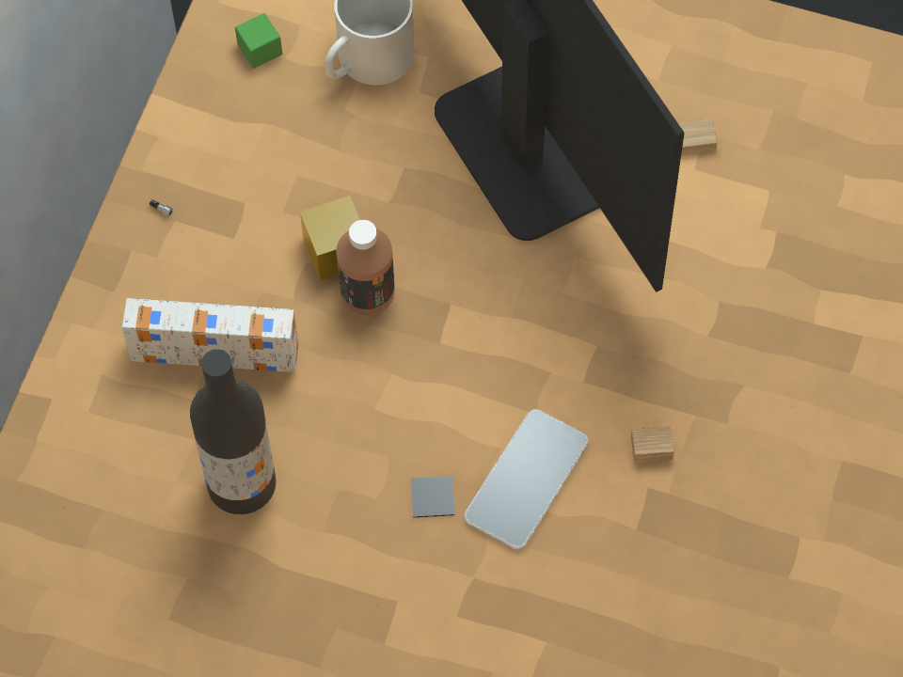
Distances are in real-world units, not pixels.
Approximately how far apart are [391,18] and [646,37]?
1.003 feet

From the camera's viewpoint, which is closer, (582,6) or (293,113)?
(582,6)

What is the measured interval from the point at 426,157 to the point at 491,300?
0.203 metres

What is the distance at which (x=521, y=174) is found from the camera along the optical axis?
294.5 centimetres

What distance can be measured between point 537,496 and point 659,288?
0.266 meters

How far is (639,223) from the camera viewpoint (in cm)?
273.3

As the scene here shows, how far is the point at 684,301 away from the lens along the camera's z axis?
2.881m

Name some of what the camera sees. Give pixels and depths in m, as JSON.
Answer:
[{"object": "cube", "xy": [259, 40], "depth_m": 2.994}, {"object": "tile", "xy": [433, 496], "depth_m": 2.773}]

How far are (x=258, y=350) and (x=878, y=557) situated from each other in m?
0.712

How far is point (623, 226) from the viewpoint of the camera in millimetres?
2790

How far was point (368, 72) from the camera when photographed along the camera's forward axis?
2990 millimetres

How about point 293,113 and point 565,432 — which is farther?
point 293,113

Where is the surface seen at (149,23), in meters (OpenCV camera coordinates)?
(-0.413, -0.431, 3.469)

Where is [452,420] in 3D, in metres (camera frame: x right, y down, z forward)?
(0.002, 0.091, 2.817)

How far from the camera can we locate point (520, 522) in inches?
108.40

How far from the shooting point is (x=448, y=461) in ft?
9.171

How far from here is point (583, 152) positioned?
2.800m

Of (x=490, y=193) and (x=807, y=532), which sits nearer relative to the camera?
(x=807, y=532)
